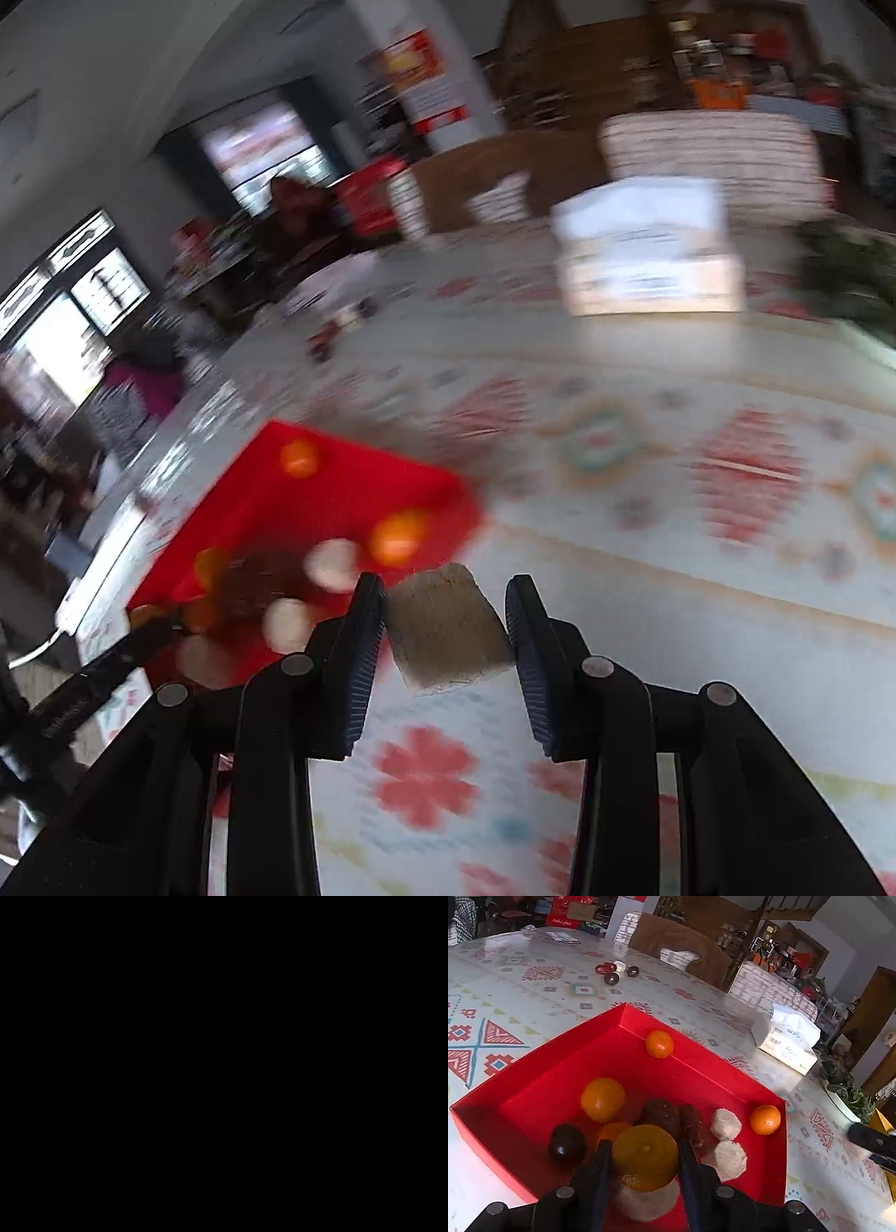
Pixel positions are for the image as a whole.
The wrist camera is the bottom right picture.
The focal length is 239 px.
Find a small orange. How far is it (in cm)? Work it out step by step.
Location: (659, 1043)
Opposite edges: (645, 1044), (674, 1044)
Size in pixels = 674 − 645 = 29 px
Real size ≈ 3.3 cm
Distance from the camera = focal length × real size ÷ size in pixels = 239 × 3.3 ÷ 29 = 27.2 cm
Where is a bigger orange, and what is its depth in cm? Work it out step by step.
Location: (603, 1099)
Opposite edges: (586, 1115), (619, 1083)
Size in pixels = √((619 − 586)² + (1115 − 1083)²) = 46 px
Real size ≈ 3.5 cm
Distance from the camera = focal length × real size ÷ size in pixels = 239 × 3.5 ÷ 46 = 18.2 cm
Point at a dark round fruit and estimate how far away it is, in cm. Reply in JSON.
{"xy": [566, 1144], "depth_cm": 14.1}
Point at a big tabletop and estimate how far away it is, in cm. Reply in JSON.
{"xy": [492, 1006], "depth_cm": 25.0}
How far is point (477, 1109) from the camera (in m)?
0.14
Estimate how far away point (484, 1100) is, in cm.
14.1
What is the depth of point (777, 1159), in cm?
19.3
